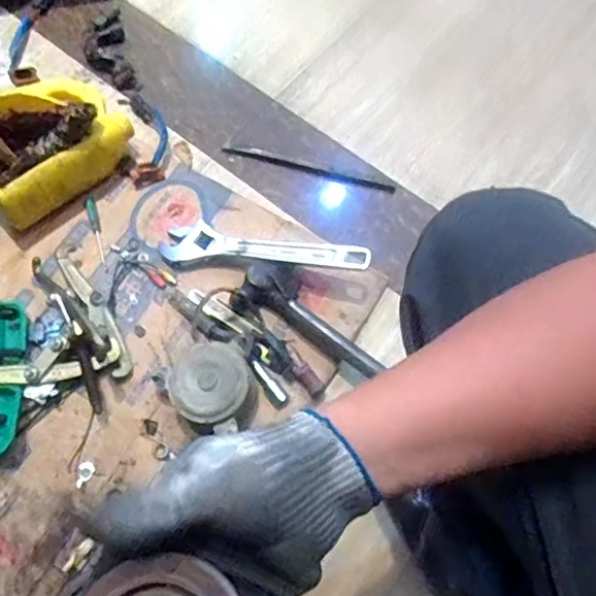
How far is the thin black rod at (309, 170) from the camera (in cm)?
87.4
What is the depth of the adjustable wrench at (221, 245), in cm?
78.4
